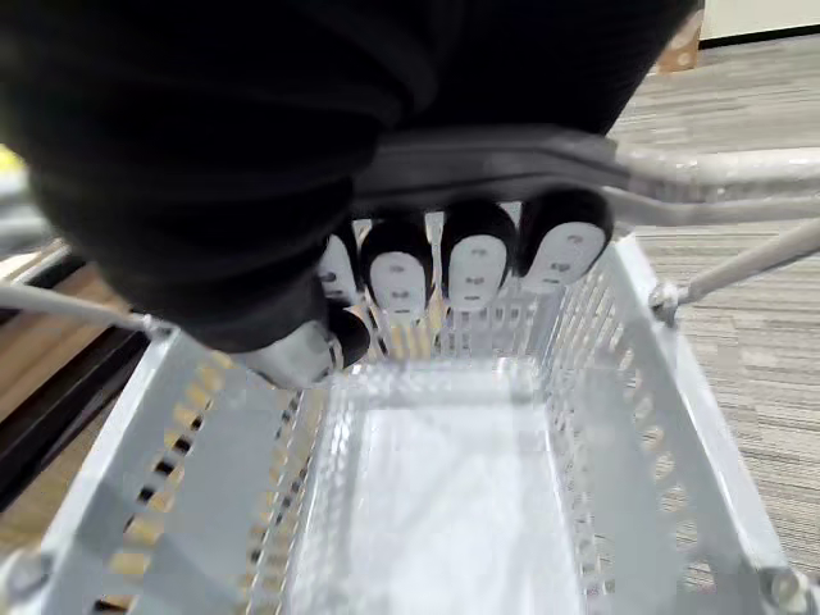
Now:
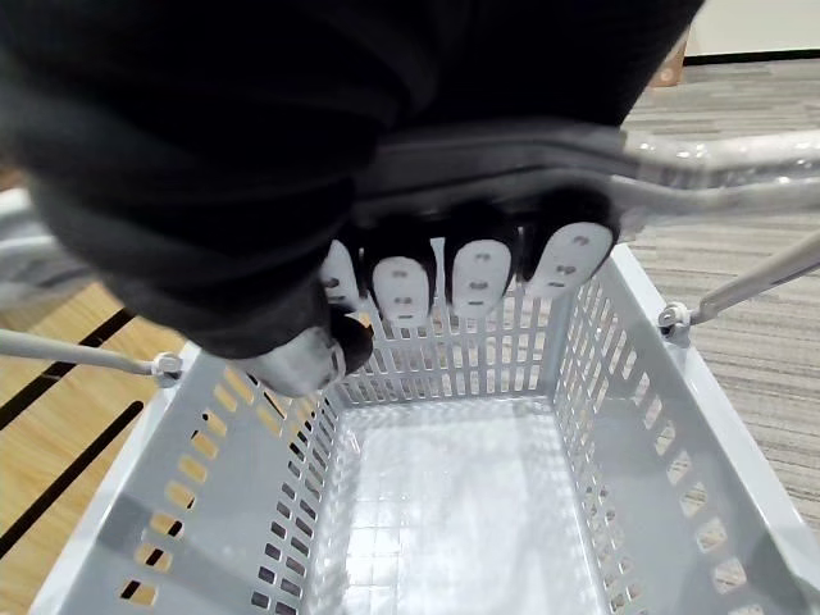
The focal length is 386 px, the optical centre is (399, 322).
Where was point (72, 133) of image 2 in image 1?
on the gripper
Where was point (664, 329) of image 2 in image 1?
moved
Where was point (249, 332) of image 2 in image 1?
on the gripper
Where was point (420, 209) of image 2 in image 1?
on the gripper
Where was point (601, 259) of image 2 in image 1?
on the gripper
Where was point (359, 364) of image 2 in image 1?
on the gripper
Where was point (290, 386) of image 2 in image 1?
on the gripper
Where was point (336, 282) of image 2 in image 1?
on the gripper
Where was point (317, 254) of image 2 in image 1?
on the gripper
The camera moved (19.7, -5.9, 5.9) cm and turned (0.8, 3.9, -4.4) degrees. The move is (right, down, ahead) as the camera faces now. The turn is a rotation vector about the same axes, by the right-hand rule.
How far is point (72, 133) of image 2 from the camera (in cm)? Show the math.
Same point in image 1: it moves with the camera, so can't triangulate
Depth by eye ≈ 4.2 cm
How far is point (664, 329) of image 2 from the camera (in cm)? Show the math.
Same point in image 1: it moved, so can't triangulate
Depth by eye ≈ 17.3 cm
